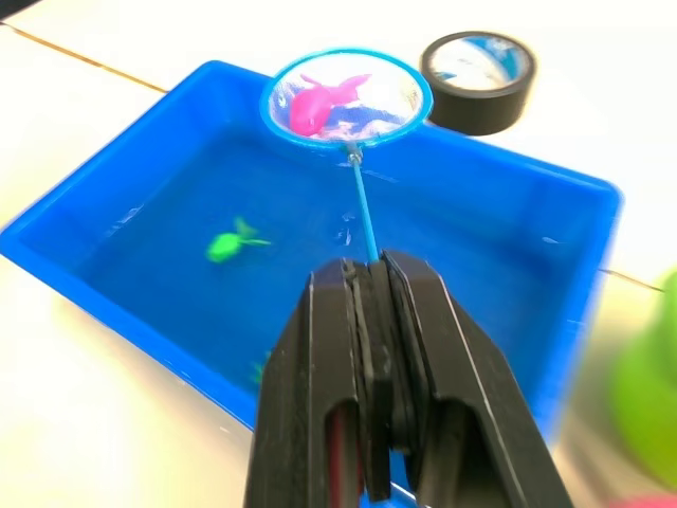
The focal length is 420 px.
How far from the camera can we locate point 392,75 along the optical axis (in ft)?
0.663

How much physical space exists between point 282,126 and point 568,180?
6.18 inches

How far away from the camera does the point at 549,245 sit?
0.249m

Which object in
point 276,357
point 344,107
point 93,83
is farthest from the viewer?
point 93,83

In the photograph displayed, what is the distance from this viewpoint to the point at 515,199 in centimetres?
25.0

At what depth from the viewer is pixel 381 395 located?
0.199ft

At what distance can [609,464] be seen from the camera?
0.657 feet

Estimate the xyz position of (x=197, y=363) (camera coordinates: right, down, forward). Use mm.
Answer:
(-65, 51, 189)

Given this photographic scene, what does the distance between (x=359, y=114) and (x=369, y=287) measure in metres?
0.134

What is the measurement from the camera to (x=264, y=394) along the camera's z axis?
2.29 inches

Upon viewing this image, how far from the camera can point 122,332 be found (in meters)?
0.202

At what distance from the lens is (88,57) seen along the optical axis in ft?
1.572

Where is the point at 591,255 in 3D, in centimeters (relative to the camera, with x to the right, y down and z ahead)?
(12.4, 0.2, 20.2)

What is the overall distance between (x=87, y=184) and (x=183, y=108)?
0.091 m

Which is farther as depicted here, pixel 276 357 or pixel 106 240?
pixel 106 240

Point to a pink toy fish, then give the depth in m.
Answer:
(316,101), 0.198 m

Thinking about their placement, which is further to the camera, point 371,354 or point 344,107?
point 344,107

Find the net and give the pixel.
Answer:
(347, 98)
